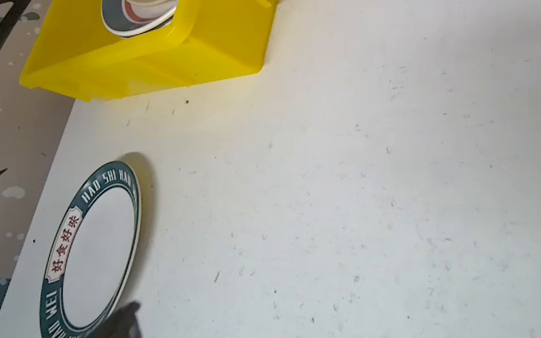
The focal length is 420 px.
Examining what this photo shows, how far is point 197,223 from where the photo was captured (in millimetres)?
414

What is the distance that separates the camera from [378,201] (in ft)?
0.913

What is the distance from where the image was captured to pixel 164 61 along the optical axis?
0.409 metres

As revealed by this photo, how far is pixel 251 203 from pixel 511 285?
211 mm

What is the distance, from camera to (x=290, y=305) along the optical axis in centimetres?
31.4

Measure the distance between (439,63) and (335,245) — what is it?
136 mm

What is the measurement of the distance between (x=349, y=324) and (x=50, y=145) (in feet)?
2.152

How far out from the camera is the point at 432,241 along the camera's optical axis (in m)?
0.246

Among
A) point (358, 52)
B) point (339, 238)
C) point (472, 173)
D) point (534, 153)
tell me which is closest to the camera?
point (534, 153)

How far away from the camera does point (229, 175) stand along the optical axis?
1.307 ft

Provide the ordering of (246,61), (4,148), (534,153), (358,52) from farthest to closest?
(4,148) → (246,61) → (358,52) → (534,153)

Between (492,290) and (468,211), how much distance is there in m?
0.039

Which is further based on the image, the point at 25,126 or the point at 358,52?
the point at 25,126

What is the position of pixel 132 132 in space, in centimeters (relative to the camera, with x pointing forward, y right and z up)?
(55.7, -16.0, 4.6)

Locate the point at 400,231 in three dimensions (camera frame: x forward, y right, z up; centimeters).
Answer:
(26.2, 8.2, -3.6)

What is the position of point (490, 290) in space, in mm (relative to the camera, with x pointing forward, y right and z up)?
(217, 116, -59)

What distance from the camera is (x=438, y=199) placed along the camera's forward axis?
248mm

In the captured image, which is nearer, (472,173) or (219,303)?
(472,173)

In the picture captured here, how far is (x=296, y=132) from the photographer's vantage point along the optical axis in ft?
1.147

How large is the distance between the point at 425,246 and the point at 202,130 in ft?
0.875

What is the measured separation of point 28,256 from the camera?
0.668 meters

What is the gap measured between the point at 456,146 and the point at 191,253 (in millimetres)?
254

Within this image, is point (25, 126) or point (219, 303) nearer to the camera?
point (219, 303)
